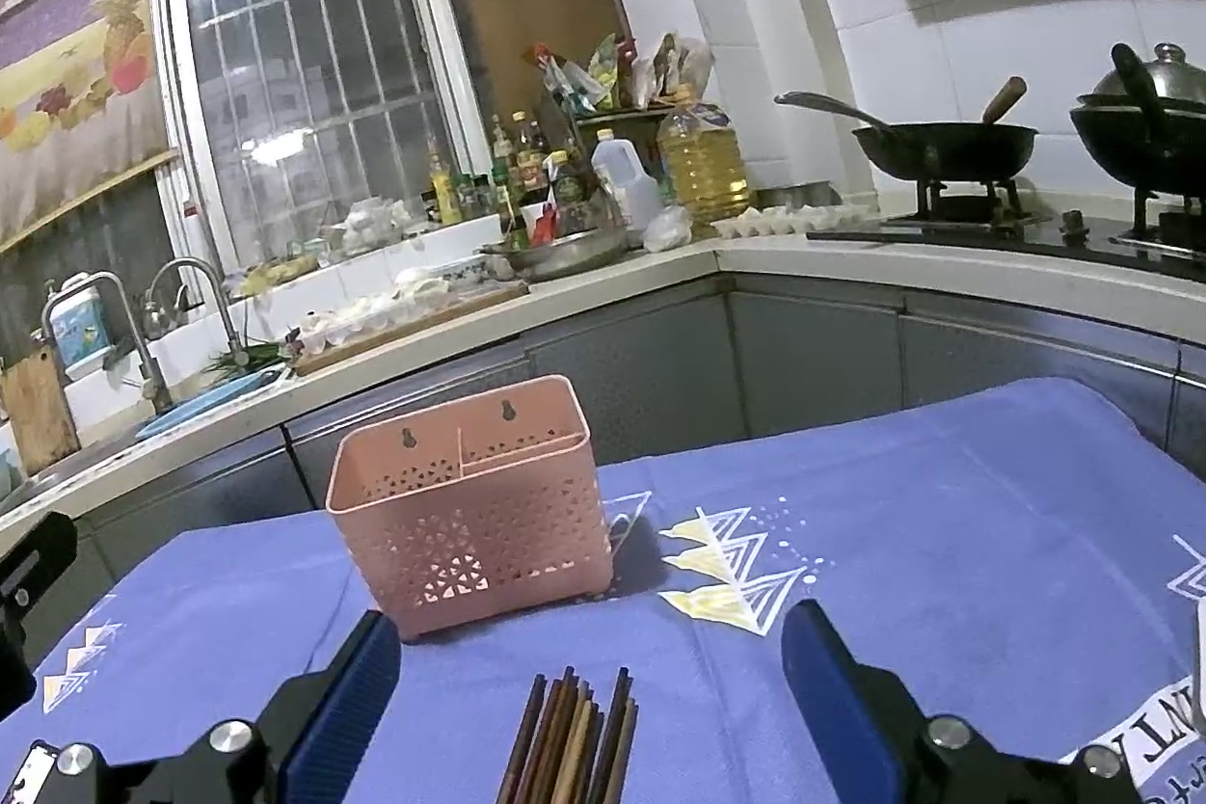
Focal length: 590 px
**Question:** I'd like to know the width of the pink perforated utensil holder at (471, 524).
**Answer:** Approx. 160mm

**Question:** Please compute the straight-line distance between the pink perforated utensil holder at (471, 524) and the blue patterned tablecloth at (923, 539).
**Answer:** Approx. 288mm

